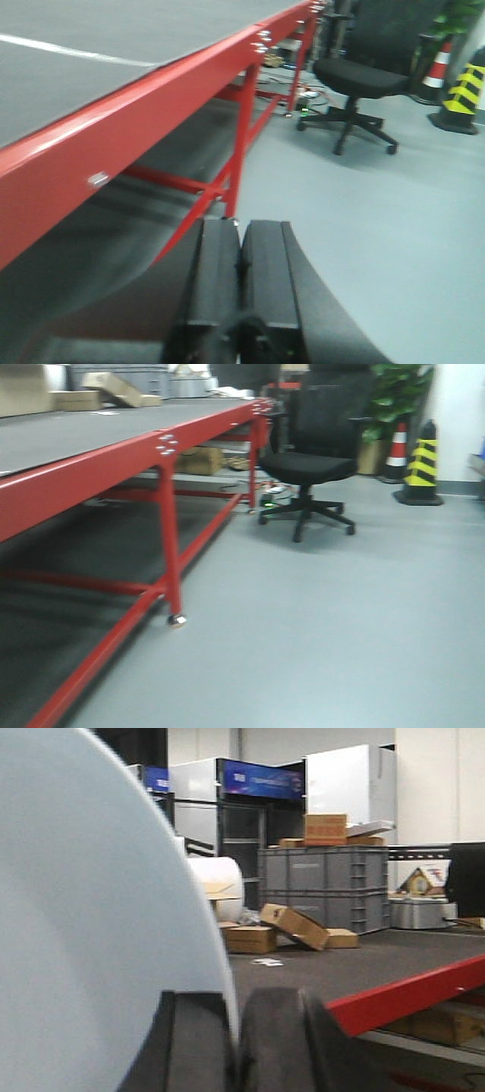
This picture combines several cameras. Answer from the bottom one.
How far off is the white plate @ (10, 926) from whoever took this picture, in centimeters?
About 15.3 cm.
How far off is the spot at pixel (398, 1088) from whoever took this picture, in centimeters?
About 8.4 cm.
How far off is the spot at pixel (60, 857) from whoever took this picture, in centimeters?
About 14.5 cm.
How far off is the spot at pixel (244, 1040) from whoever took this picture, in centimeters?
About 9.6 cm.
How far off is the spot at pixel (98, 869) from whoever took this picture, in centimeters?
About 14.0 cm.
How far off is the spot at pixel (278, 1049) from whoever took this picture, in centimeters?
About 9.3 cm.
